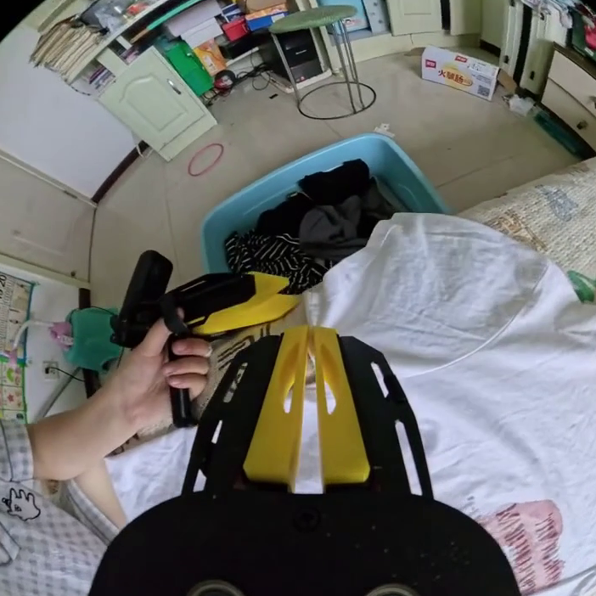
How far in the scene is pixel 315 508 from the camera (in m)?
0.04

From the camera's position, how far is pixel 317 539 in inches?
1.31

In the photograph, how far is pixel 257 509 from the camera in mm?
40

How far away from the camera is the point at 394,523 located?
3.5 centimetres
